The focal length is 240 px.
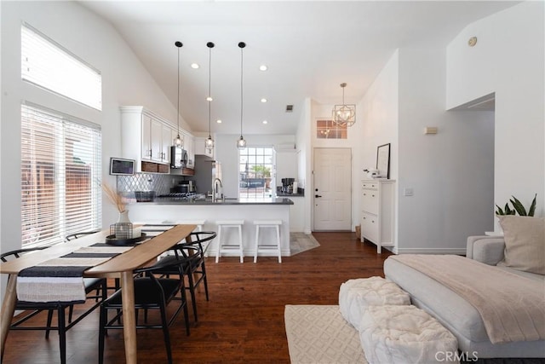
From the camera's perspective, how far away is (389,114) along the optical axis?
445 centimetres

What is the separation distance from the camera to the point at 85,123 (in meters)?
3.23

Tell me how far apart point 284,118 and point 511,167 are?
15.9 ft

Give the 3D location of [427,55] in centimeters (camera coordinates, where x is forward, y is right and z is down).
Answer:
(411, 263, -213)

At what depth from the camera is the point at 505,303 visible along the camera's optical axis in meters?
1.47

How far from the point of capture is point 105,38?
3.63 metres

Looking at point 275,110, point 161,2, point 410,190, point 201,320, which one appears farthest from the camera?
point 275,110

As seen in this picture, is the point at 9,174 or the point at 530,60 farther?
the point at 530,60

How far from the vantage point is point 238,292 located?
274 centimetres

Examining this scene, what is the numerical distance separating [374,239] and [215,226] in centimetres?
287

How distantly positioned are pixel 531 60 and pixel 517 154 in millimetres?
1052

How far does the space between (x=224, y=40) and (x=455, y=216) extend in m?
4.89

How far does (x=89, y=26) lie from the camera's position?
131 inches

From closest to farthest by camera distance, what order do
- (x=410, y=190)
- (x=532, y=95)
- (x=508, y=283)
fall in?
(x=508, y=283) → (x=532, y=95) → (x=410, y=190)

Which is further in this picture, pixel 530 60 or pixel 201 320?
pixel 530 60

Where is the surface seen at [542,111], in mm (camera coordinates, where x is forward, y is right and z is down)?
(2592, 2882, -756)

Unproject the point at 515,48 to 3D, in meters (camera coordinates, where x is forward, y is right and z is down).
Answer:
(2.90, 2.91, -1.60)

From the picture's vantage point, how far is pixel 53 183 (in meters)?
2.77

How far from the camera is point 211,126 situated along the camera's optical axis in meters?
7.12

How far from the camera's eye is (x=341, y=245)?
474cm

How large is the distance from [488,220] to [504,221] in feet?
7.83

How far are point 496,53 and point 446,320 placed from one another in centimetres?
349

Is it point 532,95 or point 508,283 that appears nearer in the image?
point 508,283
